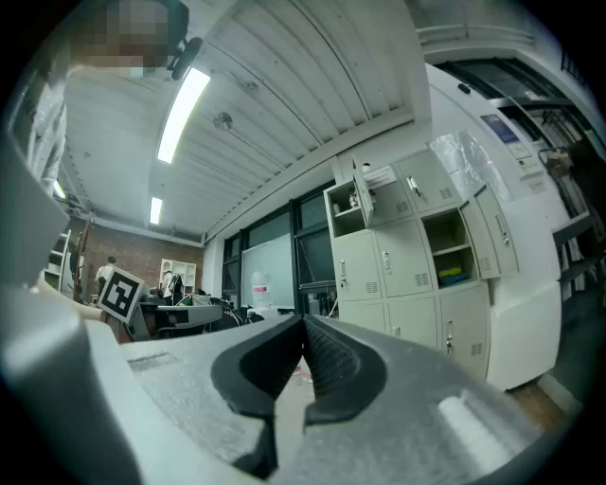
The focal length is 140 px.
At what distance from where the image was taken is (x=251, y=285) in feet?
9.579

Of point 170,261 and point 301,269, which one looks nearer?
point 301,269

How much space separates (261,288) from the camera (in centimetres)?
177.2

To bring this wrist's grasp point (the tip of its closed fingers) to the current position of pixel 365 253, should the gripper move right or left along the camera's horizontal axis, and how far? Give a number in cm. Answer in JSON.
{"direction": "right", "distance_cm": 39.9}

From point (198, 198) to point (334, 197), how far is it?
9.388 ft

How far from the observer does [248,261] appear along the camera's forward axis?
313.5 cm

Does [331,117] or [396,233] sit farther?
[331,117]

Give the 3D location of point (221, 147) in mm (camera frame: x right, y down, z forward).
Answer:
(-1151, -1346, 1589)

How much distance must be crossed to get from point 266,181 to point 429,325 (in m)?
2.792

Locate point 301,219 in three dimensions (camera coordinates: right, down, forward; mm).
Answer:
(-53, -451, 2499)

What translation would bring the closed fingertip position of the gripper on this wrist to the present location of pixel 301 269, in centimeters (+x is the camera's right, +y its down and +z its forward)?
(-3.8, 31.9, 203.2)

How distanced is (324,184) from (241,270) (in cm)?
261.9

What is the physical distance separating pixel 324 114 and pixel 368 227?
1.515 meters

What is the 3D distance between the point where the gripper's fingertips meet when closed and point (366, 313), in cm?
87.7

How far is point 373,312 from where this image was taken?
77.7 cm

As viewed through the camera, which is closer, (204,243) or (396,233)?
(396,233)

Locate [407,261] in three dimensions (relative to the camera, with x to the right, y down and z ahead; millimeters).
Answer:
(593, 98, 720)

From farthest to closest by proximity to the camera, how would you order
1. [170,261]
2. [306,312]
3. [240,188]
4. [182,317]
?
[170,261] > [240,188] > [306,312] > [182,317]

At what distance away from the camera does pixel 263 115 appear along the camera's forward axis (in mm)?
1293

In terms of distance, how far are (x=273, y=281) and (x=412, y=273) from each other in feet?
7.282

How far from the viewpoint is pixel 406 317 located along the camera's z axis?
655 mm

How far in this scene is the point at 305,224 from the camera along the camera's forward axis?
7.984 ft

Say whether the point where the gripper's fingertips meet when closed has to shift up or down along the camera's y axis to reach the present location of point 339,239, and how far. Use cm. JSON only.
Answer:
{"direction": "up", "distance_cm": 9.4}

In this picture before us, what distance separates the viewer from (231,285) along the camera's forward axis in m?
3.438

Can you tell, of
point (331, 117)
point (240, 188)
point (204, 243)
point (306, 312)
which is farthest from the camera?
point (204, 243)

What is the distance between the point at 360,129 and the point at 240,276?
3.556 m

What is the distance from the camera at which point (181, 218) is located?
307.7 centimetres
